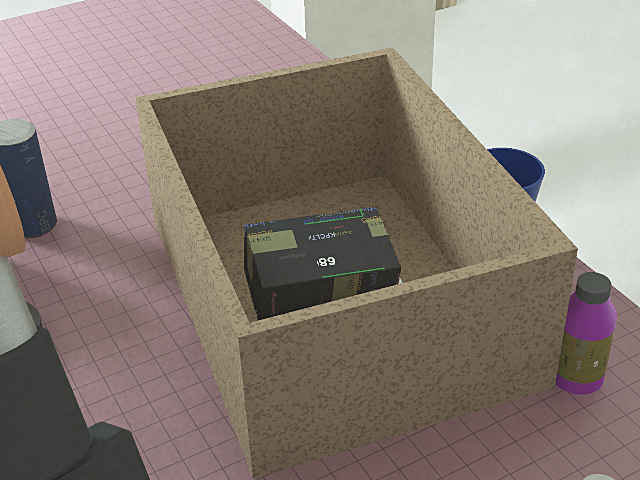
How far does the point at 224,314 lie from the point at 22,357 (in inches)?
13.27

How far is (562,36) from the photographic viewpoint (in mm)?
3218

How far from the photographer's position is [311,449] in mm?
879

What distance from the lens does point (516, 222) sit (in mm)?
917

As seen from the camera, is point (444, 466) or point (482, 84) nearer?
point (444, 466)

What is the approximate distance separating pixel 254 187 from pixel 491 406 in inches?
15.91

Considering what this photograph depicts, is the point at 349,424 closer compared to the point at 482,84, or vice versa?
the point at 349,424

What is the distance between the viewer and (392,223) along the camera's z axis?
1.157 meters

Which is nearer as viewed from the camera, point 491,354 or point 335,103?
point 491,354

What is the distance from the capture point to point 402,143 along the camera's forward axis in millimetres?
1150

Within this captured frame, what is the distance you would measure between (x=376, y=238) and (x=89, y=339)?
323 mm

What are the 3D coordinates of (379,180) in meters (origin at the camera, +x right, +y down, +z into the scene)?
(0.073, -0.073, 1.227)

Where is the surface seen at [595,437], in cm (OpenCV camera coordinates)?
(24.9, 17.9, 90.1)

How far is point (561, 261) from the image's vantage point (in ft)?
2.783

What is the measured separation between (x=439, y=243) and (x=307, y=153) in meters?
0.192

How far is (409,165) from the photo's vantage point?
1.145 m

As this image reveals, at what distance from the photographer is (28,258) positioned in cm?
112.9

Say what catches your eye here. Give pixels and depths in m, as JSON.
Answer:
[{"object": "bottle", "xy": [587, 335], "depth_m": 0.897}, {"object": "can", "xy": [26, 176], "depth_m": 1.105}]
